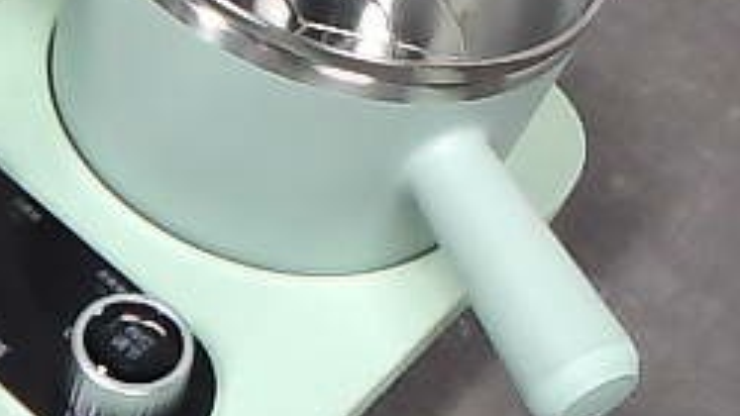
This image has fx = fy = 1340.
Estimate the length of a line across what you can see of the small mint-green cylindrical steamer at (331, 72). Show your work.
Physical size ≈ 15.2 cm
Endpoints: (56, 90), (566, 58)
Size in the image = √((566 - 56)² + (90 - 58)²) = 511 px
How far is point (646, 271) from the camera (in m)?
0.52
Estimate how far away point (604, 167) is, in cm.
55.3
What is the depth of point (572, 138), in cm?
47.4
